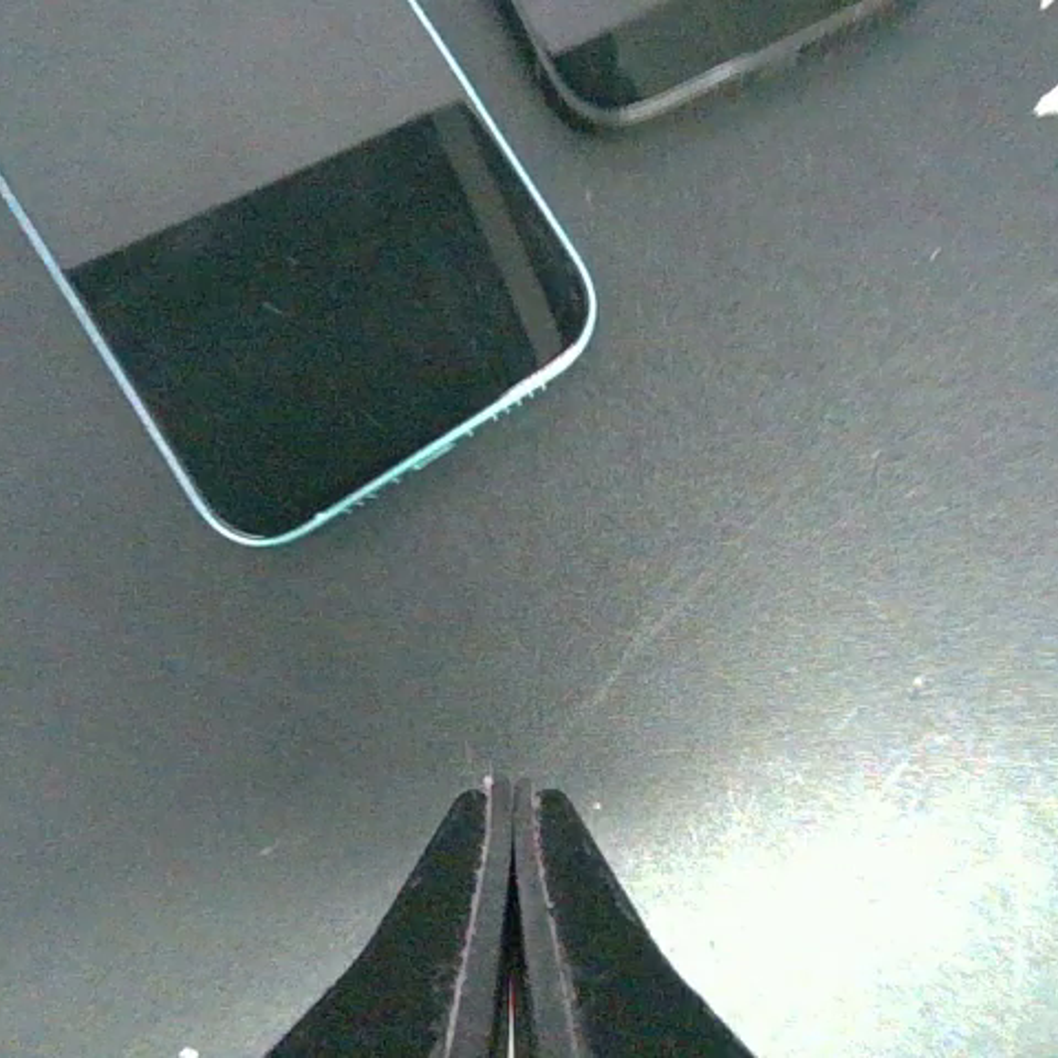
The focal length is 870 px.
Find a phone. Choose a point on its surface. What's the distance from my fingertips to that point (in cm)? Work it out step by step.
Where the fingertips would meet: pixel (510, 834), depth: about 9.6 cm
Phone: pixel (285, 219), depth: about 13.7 cm
Forward = object depth - fingertip depth = 13.7 - 9.6 = 4.1 cm
Right of the fingertips: about -3.6 cm
Down from the fingertips: about -8.3 cm
Distance = sqrt(forward^2 + right^2 + down^2) = sqrt(4.1^2 + (-3.6)^2 + (-8.3)^2) = 9.9 cm
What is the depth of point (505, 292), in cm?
13.8
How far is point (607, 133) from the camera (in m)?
0.140
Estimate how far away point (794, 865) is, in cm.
13.6
